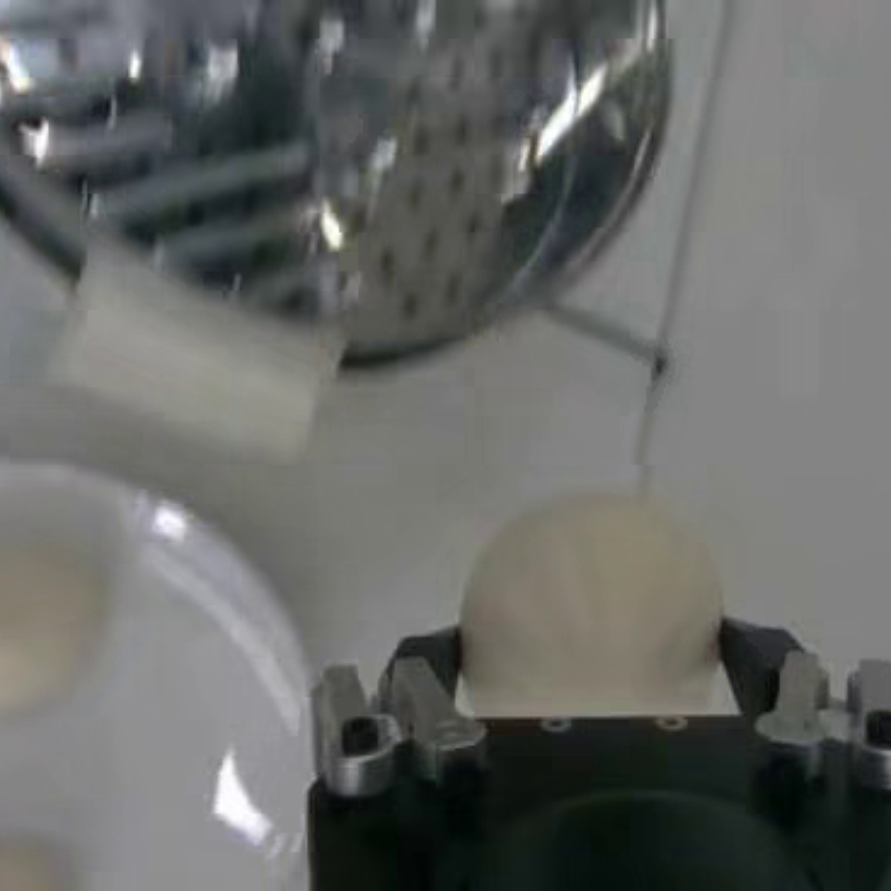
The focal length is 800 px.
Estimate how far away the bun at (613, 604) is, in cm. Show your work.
Real span ≈ 7.5 cm
Edges: (460, 607), (722, 602)
Span in the image = √((722 - 460)² + (607 - 602)²) = 262 px
Depth = focal length × real span / span in the image = 800 × 7.5 / 262 = 22.9 cm
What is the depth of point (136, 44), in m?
0.31
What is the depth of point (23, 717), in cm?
39.1
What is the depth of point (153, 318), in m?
0.26
